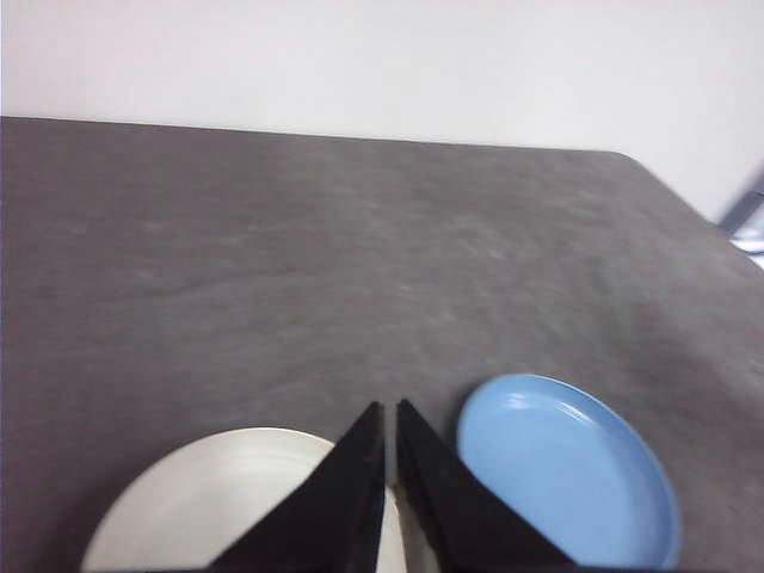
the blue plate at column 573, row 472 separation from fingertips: 0.419 meters.
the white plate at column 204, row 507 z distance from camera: 0.372 meters.
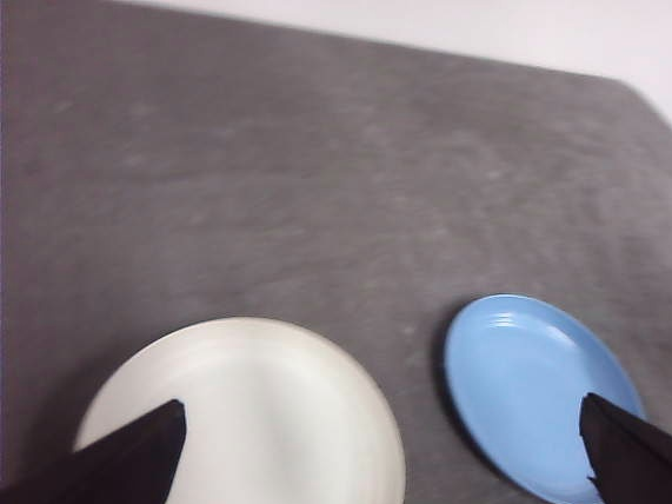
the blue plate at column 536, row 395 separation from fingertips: 0.394 meters.
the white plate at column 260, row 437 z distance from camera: 0.374 meters.
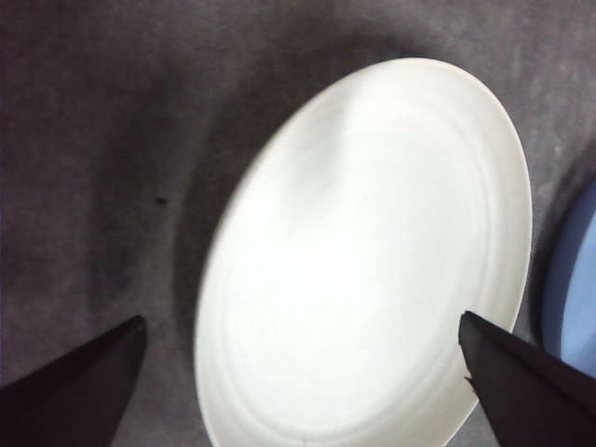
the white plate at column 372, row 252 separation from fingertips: 0.092 meters.
